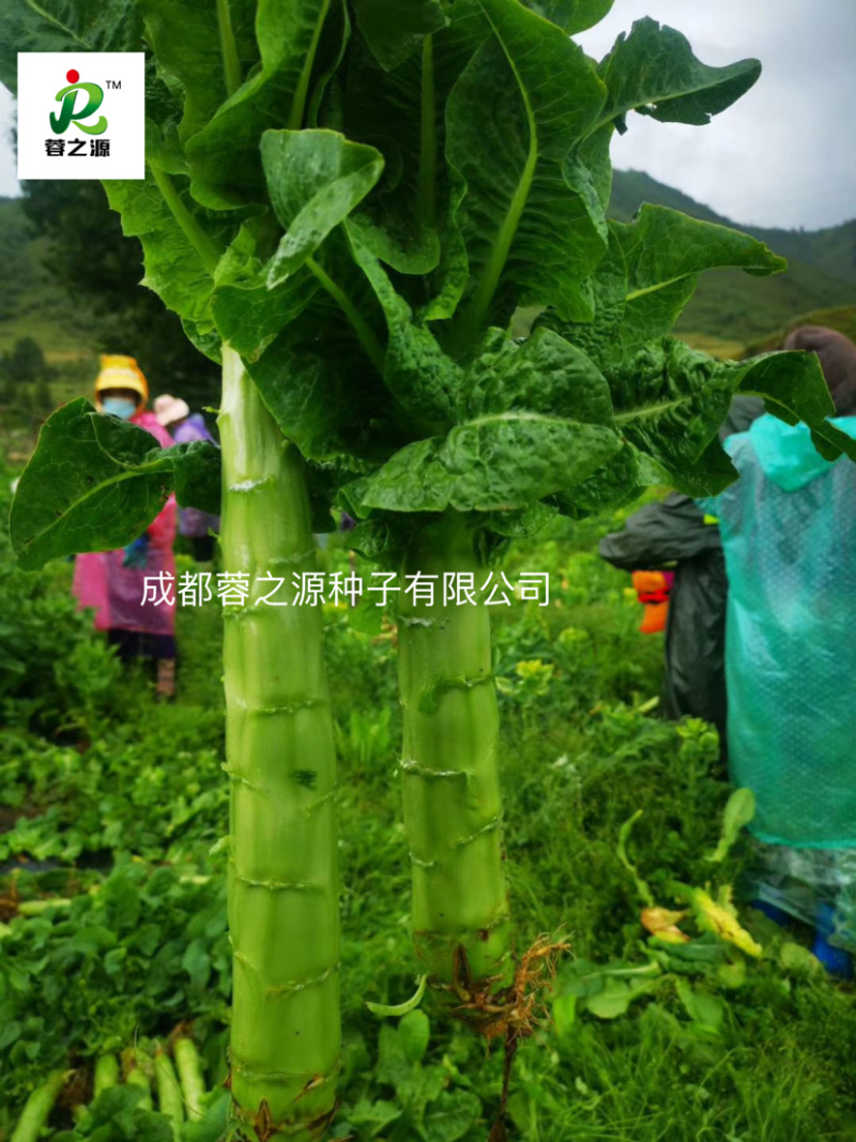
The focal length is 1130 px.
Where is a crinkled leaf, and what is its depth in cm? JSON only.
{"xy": [411, 147], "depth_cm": 76.1}
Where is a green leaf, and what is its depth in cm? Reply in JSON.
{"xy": [508, 436], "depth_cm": 68.4}
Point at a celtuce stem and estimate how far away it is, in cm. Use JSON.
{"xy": [454, 769], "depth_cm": 84.0}
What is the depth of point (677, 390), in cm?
78.4
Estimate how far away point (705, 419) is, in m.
0.765
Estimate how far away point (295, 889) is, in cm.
79.1
